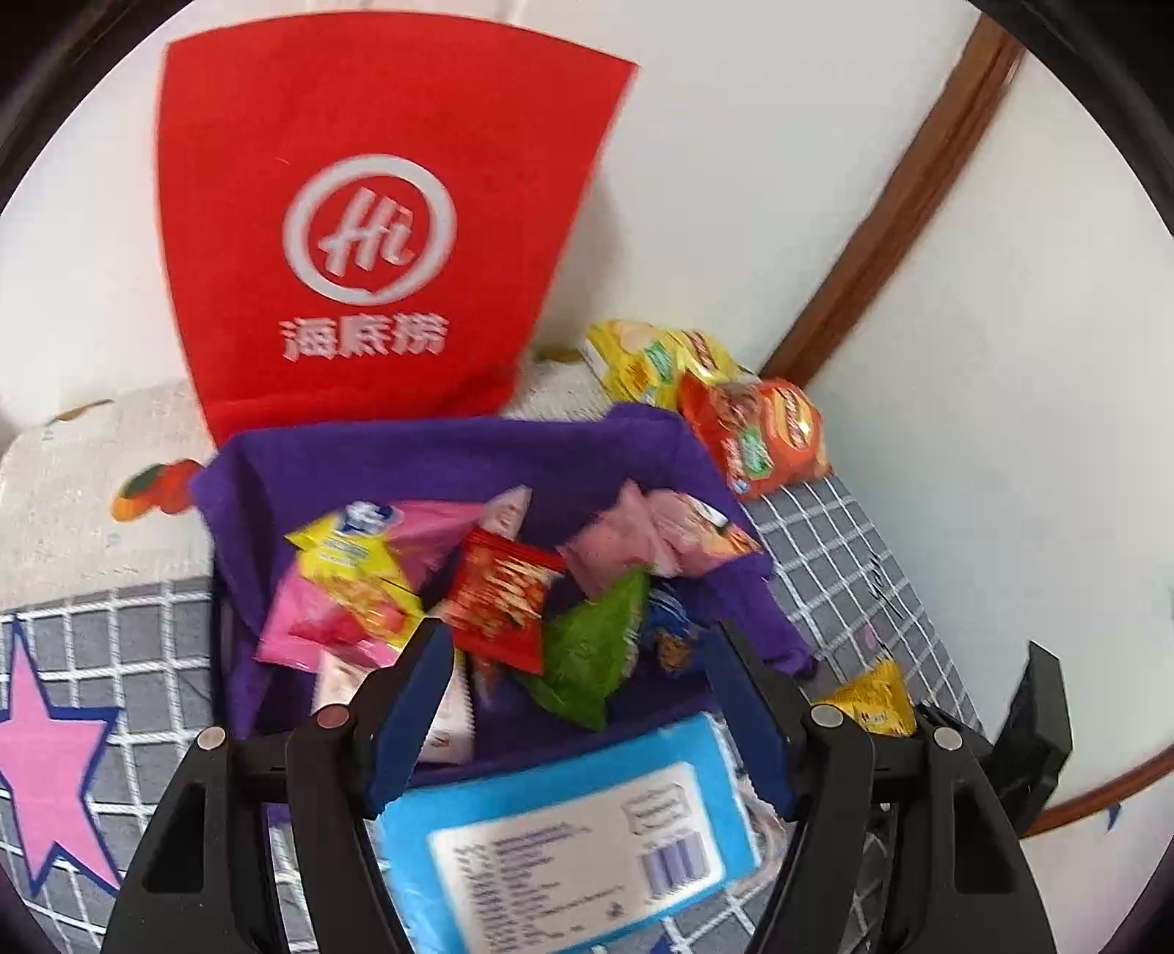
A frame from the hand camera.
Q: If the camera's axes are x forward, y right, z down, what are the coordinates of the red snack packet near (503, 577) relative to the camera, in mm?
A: (212, -37, 33)
